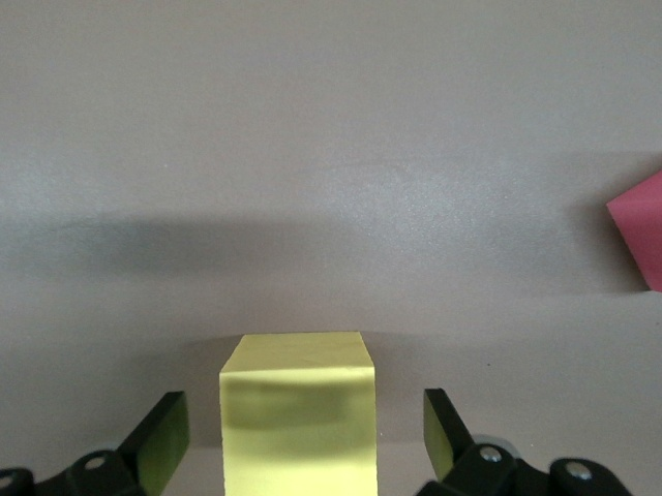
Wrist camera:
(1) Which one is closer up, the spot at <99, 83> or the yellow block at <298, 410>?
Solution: It's the yellow block at <298, 410>.
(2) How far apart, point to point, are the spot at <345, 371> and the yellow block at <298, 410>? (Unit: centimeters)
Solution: Straight line: 2 cm.
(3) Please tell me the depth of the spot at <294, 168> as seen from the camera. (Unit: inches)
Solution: Looks like 8 in.
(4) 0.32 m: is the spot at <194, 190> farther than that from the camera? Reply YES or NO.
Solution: NO.
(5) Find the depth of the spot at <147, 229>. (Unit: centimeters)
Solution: Its depth is about 21 cm.
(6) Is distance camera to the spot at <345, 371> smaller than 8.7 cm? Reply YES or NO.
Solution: NO.
